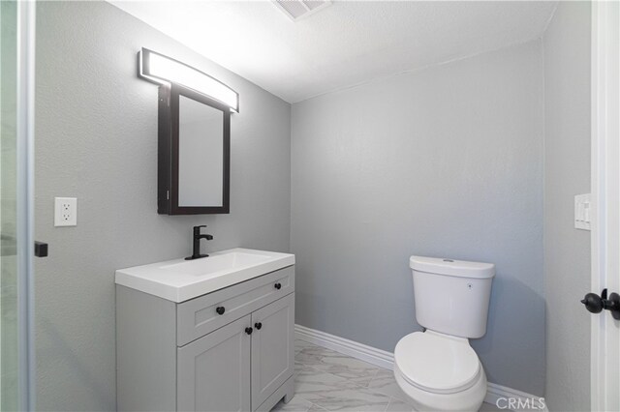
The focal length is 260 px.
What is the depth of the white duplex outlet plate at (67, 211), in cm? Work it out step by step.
Endpoints: (65, 197), (65, 226)
Actual span ≈ 12.7 cm
Apparent span = 226 - 197 = 29 px
Distance = focal length · actual span / apparent span = 260 · 12.7 / 29 = 113.9 cm
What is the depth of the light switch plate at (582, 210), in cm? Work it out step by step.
Endpoints: (582, 194), (582, 229)
Actual span ≈ 13.5 cm
Apparent span = 229 - 194 = 35 px
Distance = focal length · actual span / apparent span = 260 · 13.5 / 35 = 100.3 cm
